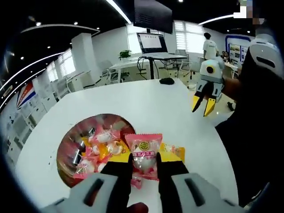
Which of these two is further from the camera: the pink marshmallow packet located at [145, 151], the point at [92, 106]? Answer in JSON.
Answer:
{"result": "point at [92, 106]"}
What distance is the point at [76, 48] from the camera at? (in inches) Answer in JSON.
Answer:
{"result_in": 101.8}
Looking at this photo, what's the depth of the point at [175, 124]? (in inches) Answer in JSON.
Answer:
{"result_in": 11.5}
I want the one farther from the camera, the point at [120, 73] or the point at [159, 94]. Answer in JSON.
Answer:
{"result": "point at [120, 73]"}
In this picture, how far from the camera is the point at [148, 181]? (in inches) Answer in JSON.
Answer:
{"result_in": 6.3}
the depth at the point at [125, 40]? (in inches) Answer in JSON.
Answer:
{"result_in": 141.6}
I need the actual distance from the point at [76, 48] to the pink marshmallow packet located at [145, 151], not the on-screen one. (in inches) Answer in JSON.
Answer:
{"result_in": 181.6}
